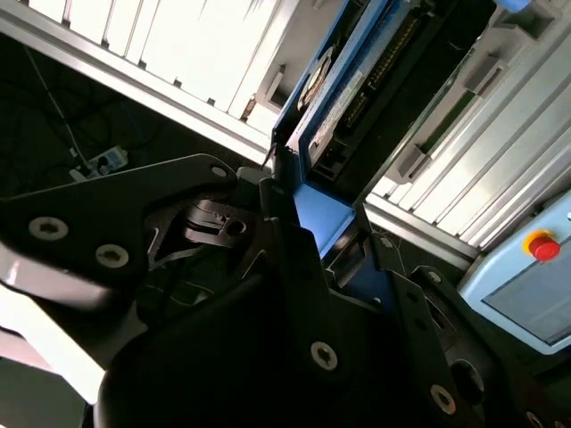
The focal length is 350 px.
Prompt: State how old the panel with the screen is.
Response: I can't tell the panel's age from this photo.

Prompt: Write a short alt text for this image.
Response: A black gripper close to a blue-edged device, seen from a wrist-mounted camera.

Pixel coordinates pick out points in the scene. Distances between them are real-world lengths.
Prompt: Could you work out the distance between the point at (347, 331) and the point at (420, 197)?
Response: About 15.4 inches apart.

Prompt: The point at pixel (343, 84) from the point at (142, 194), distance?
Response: Estimated: 3.4 inches.

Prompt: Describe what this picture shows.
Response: A black robotic gripper with visible bolts reaches toward a blue-edged device held between ribbed metal surfaces, with a light blue panel bearing a red button and a screen on the right.

